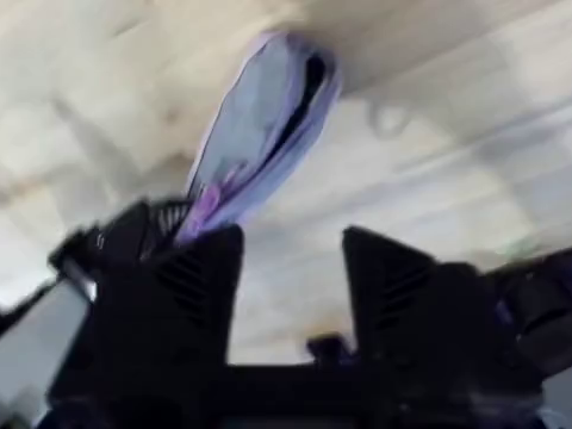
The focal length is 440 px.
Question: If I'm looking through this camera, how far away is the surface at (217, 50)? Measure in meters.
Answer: Roughly 0.372m.

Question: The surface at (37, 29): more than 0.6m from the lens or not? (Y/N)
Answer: N.

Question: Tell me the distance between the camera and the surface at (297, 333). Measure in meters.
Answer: Roughly 0.550m.

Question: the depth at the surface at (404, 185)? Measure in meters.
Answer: Roughly 0.423m.

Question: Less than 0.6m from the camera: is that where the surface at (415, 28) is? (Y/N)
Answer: Y.

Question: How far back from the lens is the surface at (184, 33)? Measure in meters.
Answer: Roughly 0.366m.

